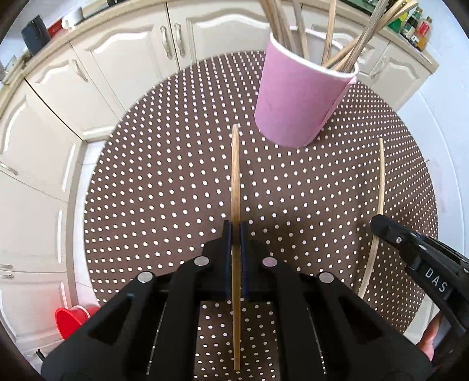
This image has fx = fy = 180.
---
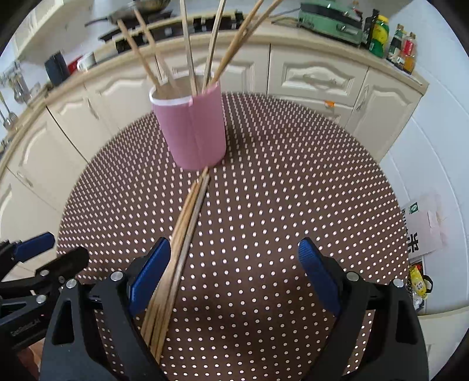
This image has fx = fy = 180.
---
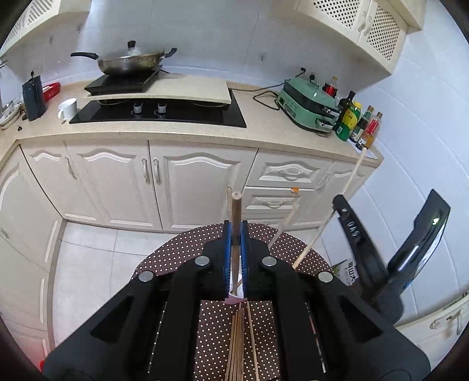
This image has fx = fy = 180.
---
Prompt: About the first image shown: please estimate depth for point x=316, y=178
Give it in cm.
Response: roughly 19cm

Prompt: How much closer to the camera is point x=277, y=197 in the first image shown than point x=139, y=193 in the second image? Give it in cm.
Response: 5cm

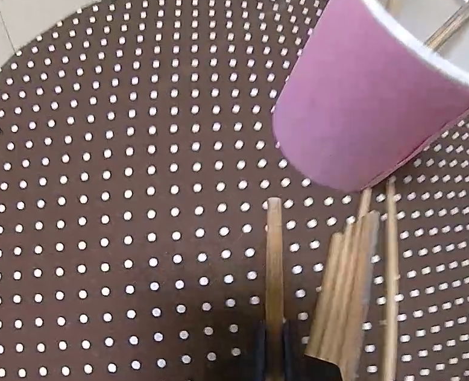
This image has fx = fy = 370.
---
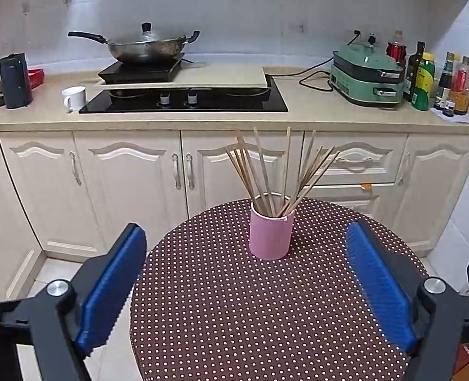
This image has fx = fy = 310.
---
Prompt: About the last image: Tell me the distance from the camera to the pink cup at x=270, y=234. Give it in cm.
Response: roughly 55cm

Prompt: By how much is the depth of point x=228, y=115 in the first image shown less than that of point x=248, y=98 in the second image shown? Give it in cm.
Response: 13cm

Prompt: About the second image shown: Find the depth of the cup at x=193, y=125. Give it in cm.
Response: roughly 18cm

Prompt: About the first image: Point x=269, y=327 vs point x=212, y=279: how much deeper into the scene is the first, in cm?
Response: roughly 7cm

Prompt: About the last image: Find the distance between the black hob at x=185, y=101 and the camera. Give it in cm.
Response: roughly 105cm

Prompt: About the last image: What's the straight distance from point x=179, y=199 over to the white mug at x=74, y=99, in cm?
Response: roughly 55cm

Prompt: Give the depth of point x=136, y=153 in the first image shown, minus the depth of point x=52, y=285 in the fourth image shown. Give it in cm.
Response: 3cm

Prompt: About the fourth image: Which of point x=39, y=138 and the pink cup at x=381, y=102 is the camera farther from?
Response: point x=39, y=138

